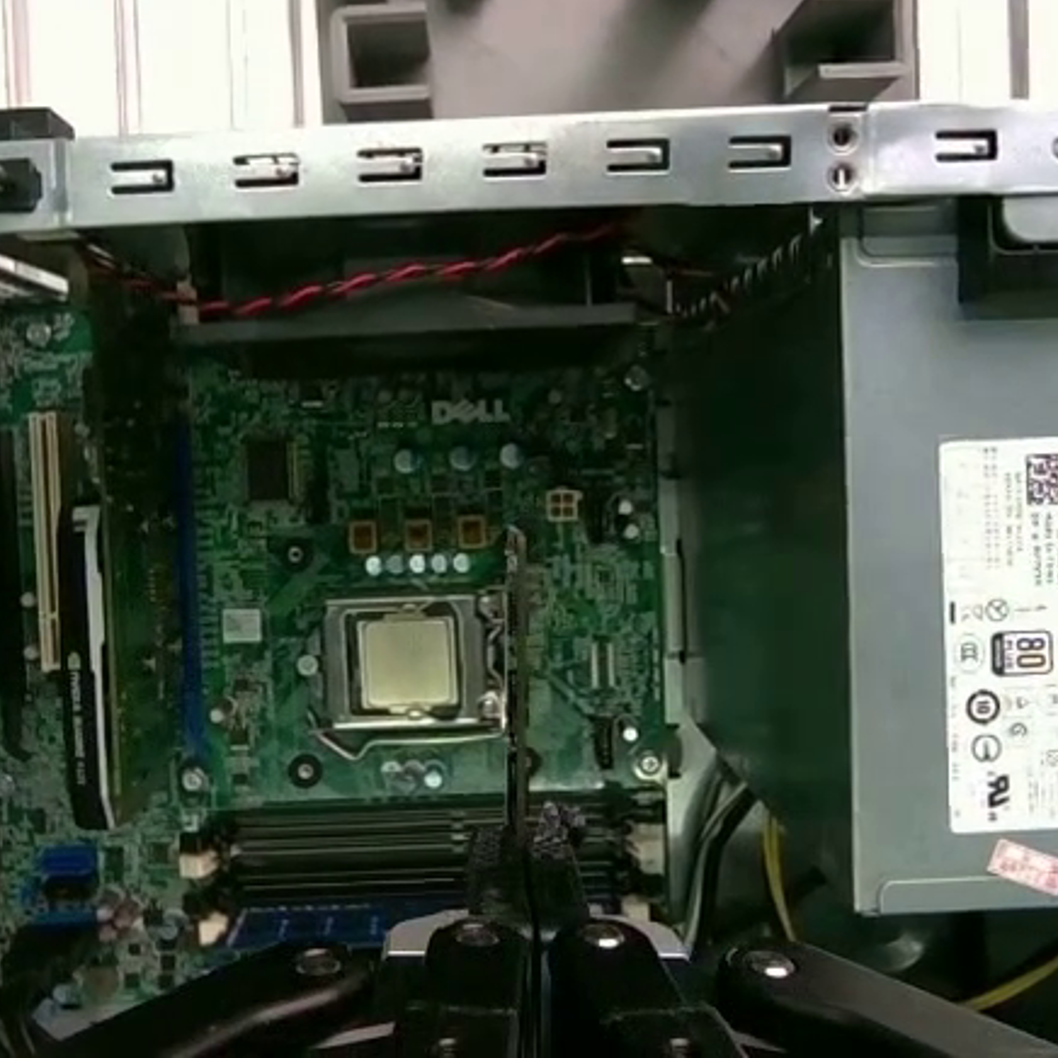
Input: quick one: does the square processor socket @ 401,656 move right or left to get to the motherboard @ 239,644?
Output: left
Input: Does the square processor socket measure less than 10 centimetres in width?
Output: yes
